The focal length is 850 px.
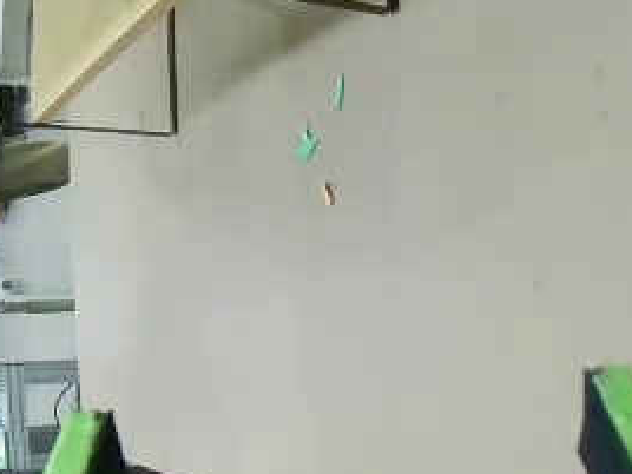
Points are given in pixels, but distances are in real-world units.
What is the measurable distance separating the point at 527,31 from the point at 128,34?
285 millimetres

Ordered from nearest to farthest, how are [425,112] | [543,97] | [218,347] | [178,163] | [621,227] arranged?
[621,227]
[543,97]
[425,112]
[218,347]
[178,163]

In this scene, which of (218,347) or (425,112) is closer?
(425,112)

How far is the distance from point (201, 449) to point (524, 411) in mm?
471

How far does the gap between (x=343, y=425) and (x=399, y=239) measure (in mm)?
164

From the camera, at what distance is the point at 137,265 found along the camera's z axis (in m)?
1.022

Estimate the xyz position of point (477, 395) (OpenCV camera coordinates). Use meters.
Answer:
(0.101, 0.101, 0.526)

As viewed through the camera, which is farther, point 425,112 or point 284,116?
point 284,116

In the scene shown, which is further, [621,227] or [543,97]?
[543,97]

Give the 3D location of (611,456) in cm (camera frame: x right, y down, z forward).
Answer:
(4.4, 3.4, 12.0)

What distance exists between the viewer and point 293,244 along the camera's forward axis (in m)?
0.713

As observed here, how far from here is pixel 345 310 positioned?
64.8 cm

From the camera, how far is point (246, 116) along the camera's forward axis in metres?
0.782

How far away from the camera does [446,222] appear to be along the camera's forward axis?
549mm

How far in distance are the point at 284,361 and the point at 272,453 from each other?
0.089m

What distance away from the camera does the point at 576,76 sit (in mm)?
452

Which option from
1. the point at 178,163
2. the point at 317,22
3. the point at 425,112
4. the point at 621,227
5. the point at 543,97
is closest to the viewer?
the point at 621,227

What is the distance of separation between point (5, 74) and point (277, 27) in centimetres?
152.9

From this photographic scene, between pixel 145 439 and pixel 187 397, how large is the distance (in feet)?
0.506

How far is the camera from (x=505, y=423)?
50.5cm

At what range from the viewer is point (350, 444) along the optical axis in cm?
64.7

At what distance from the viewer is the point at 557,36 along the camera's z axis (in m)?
0.463

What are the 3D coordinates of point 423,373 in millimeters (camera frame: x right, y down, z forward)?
(73, 94, 572)
